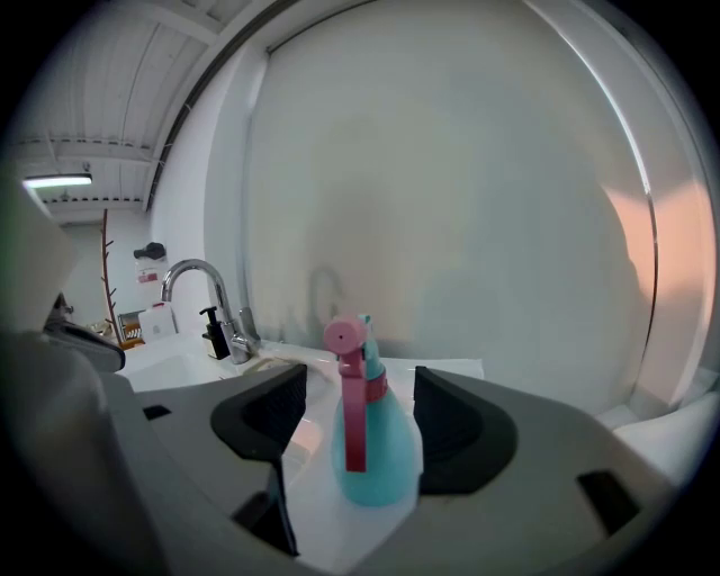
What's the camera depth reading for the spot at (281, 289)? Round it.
55 cm
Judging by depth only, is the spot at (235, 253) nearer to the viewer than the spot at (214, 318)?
no
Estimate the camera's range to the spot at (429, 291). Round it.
38 cm
